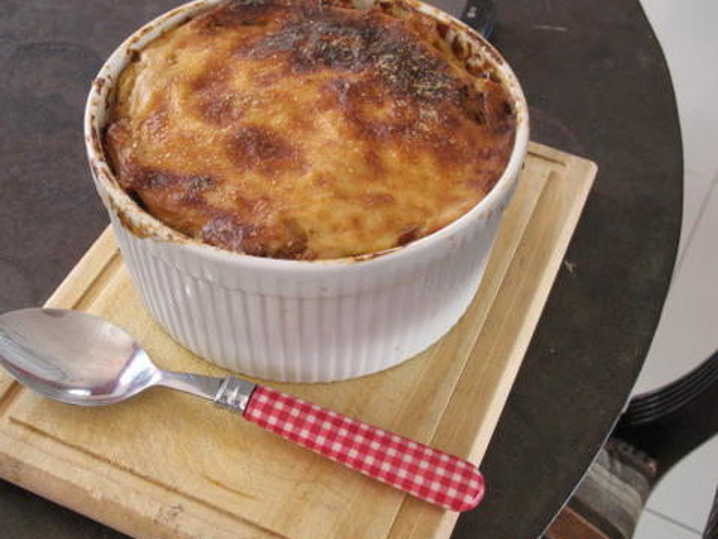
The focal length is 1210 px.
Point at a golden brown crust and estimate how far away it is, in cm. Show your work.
Position in the image: (307, 126)
Endpoints: (111, 123), (514, 129)
Span in the image = √((514 - 111)² + (129 - 123)²) = 403 px
Actual span ≈ 16.4 cm
Depth = focal length · actual span / span in the image = 1210 · 16.4 / 403 = 49.2 cm
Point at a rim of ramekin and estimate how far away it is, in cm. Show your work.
Position in the image: (277, 263)
Endpoints: (84, 137), (526, 137)
Span in the image = 526 - 84 = 442 px
Actual span ≈ 17.5 cm
Depth = focal length · actual span / span in the image = 1210 · 17.5 / 442 = 47.9 cm
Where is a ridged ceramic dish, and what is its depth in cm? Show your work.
Position in the image: (301, 292)
Endpoints: (117, 237), (478, 280)
Span in the image = √((478 - 117)² + (280 - 237)²) = 364 px
Actual span ≈ 14.3 cm
Depth = focal length · actual span / span in the image = 1210 · 14.3 / 364 = 47.5 cm
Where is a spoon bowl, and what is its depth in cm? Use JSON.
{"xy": [71, 356], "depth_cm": 50.2}
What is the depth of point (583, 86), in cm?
67.3
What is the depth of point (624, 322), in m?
0.55
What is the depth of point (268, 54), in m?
0.52
